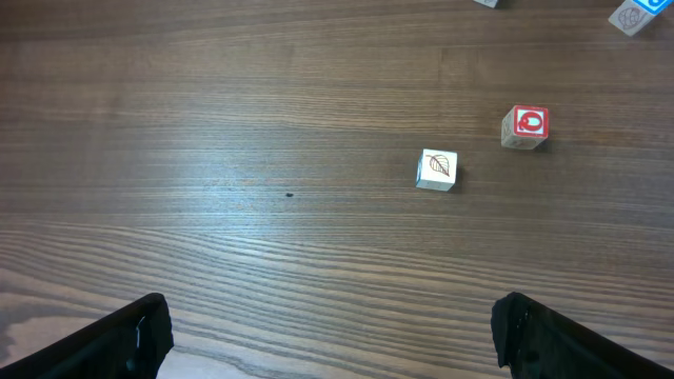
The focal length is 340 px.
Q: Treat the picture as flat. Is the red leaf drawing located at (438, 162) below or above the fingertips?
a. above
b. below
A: a.
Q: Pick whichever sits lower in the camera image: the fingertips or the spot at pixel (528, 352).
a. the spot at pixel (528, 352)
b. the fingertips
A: a.
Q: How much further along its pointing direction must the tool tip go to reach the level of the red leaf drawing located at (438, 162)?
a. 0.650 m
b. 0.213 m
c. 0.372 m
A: b.
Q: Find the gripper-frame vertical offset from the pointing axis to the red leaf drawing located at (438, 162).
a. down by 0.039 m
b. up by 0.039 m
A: a.
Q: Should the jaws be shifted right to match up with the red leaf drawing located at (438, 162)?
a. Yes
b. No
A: a.
